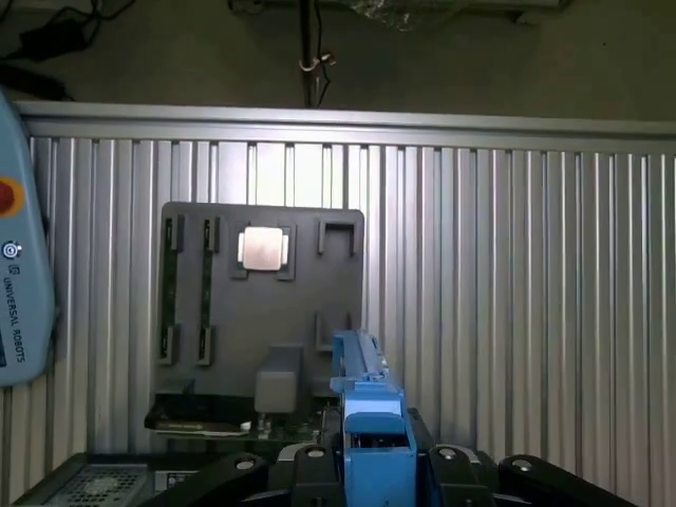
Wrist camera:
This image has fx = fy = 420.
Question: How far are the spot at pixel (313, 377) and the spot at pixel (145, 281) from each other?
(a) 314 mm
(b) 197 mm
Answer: (b) 197 mm

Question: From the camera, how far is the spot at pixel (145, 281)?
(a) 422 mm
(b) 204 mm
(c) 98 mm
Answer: (a) 422 mm

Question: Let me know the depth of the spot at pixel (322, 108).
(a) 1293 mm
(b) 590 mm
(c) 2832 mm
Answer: (a) 1293 mm

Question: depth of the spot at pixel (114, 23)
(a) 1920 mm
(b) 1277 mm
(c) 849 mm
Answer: (b) 1277 mm

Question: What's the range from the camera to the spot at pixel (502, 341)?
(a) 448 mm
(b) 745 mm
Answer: (a) 448 mm

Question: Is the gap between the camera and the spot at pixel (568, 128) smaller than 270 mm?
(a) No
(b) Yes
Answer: (a) No

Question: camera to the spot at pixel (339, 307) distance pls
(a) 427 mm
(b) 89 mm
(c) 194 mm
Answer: (a) 427 mm

